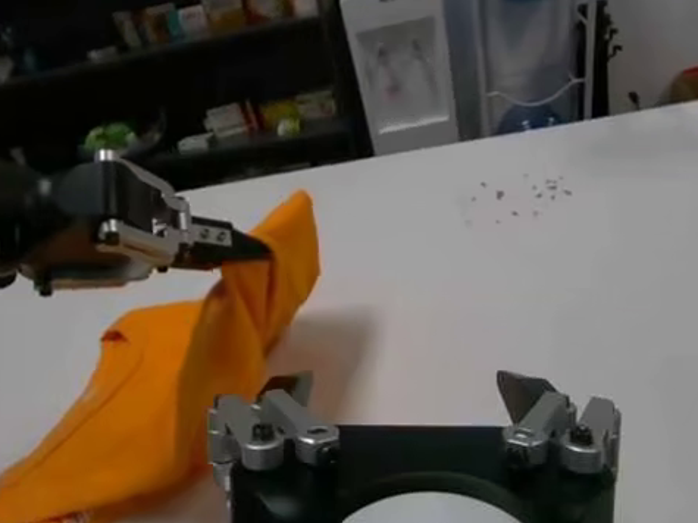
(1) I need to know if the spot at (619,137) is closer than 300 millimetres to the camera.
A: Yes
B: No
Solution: B
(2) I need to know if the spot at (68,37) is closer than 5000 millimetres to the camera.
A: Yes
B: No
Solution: A
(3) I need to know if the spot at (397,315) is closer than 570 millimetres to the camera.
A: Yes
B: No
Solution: A
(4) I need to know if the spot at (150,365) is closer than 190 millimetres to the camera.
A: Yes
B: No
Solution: B
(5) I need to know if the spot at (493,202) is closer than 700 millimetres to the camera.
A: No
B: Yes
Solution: B
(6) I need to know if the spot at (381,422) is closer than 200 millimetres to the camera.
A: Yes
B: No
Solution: B
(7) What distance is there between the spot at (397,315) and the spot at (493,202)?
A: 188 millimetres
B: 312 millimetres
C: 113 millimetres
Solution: A
